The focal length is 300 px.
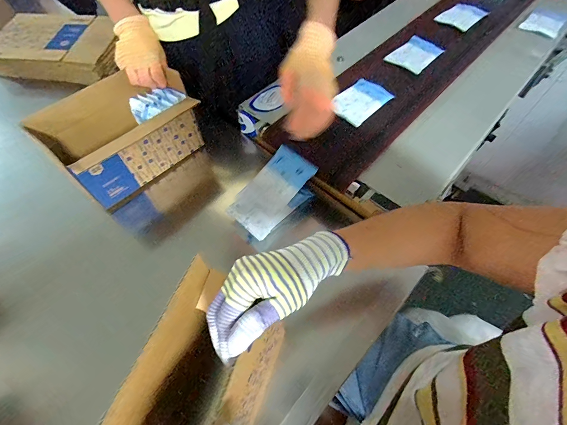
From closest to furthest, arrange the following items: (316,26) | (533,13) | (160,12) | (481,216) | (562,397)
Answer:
(562,397) → (481,216) → (316,26) → (160,12) → (533,13)

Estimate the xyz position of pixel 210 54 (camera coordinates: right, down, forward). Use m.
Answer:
(-0.152, -0.328, 0.632)

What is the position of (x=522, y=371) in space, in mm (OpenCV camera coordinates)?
(190, 126, 242)

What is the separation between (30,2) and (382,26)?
1337 millimetres

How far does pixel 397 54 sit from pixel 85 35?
2.577 ft

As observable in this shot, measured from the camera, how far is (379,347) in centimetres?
52.2

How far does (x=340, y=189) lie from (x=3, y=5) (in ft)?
4.992

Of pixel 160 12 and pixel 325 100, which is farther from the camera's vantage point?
pixel 160 12

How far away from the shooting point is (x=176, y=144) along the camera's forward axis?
0.620 metres

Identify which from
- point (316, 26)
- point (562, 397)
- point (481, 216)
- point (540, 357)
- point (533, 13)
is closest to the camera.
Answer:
point (562, 397)

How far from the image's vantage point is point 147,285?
1066 mm

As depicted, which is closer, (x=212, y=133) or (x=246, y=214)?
(x=246, y=214)

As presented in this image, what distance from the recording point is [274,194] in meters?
0.540

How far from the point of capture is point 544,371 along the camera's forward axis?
0.740 feet

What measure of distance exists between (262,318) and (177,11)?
0.556 meters

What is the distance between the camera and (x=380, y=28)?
3.546ft

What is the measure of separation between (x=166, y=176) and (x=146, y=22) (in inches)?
11.27

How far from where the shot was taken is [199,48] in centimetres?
62.9

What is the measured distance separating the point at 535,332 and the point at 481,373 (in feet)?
0.231

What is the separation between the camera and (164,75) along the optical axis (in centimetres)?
56.1

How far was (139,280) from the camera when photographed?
3.481 feet

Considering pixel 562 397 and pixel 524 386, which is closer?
pixel 562 397

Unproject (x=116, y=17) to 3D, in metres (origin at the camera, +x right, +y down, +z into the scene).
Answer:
(-0.311, -0.363, 0.565)
